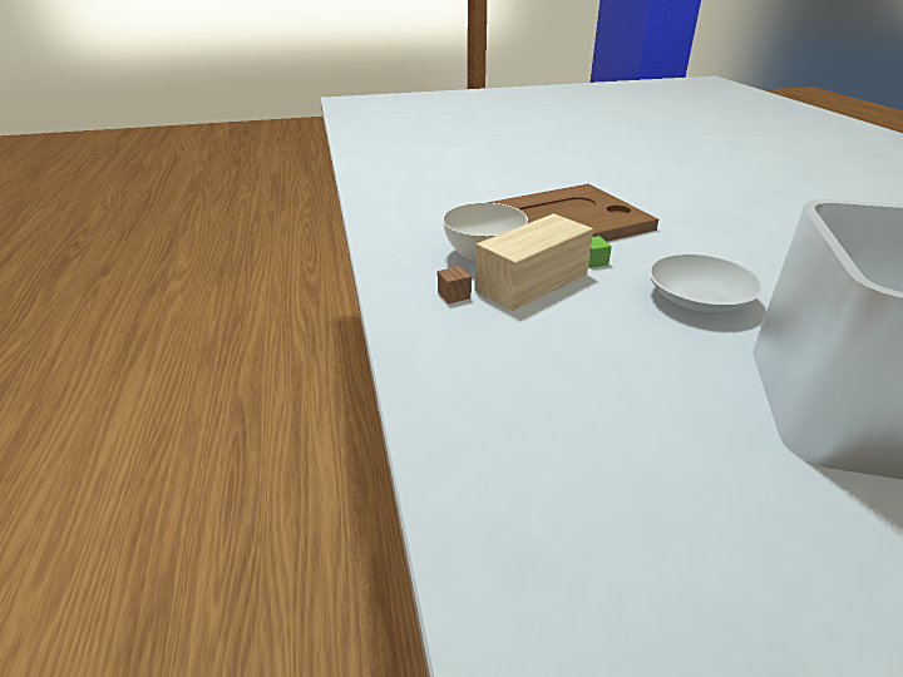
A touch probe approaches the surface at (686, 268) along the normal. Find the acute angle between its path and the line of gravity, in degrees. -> 44
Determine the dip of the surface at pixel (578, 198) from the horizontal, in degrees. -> 5
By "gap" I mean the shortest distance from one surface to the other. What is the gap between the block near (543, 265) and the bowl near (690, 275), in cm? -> 6.8
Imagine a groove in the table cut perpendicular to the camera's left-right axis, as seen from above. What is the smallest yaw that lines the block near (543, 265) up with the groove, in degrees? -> 49
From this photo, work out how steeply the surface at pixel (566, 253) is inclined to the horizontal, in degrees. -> 90
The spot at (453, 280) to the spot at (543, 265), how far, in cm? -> 9.9
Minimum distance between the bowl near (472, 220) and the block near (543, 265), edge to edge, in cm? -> 0.5
